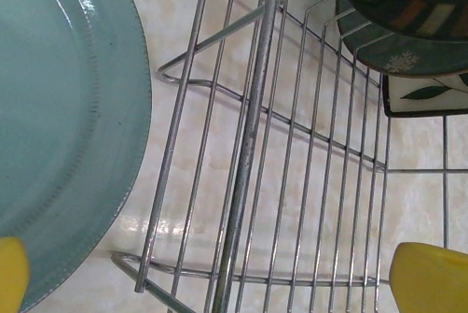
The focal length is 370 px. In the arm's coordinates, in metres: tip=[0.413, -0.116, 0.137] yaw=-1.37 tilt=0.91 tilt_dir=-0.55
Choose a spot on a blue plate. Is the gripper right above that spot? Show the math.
Blue plate: at (7, 84)
Going straight down, the gripper lands at: (63, 223)
Gap right in the picture ≈ -0.027 m
Gap up in the picture ≈ 0.065 m
Picture right, in the arm's axes = (cos(yaw), sin(yaw)) = (cos(-1.37), sin(-1.37)) = (0.199, -0.980)
Picture up, in the arm's axes = (-sin(yaw), cos(yaw)) = (0.980, 0.199)
Move = gap right × picture right + gap up × picture up = -0.027 × (0.199, -0.980) + 0.065 × (0.980, 0.199) = (0.058, 0.039) m
New position = tip + move = (0.413, -0.116) + (0.058, 0.039) = (0.471, -0.077) m
Distance to move = √(0.058² + 0.039²) = 0.070 m
Lined up (within 0.02 m)? 0.070 ≥ 0.02, so no
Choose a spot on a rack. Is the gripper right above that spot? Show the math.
Rack: at (259, 84)
Going straight down, the gripper lands at: (63, 223)
Gap right in the picture ≈ 0.028 m
Gap up in the picture ≈ 0.052 m
Picture right, in the arm's axes = (cos(yaw), sin(yaw)) = (cos(-1.37), sin(-1.37)) = (0.199, -0.980)
Picture up, in the arm's axes = (-sin(yaw), cos(yaw)) = (0.980, 0.199)
Move = gap right × picture right + gap up × picture up = 0.028 × (0.199, -0.980) + 0.052 × (0.980, 0.199) = (0.057, -0.017) m
New position = tip + move = (0.413, -0.116) + (0.057, -0.017) = (0.470, -0.133) m
Distance to move = √(0.057² + (-0.017)²) = 0.059 m
Lined up (within 0.02 m)? 0.059 ≥ 0.02, so no
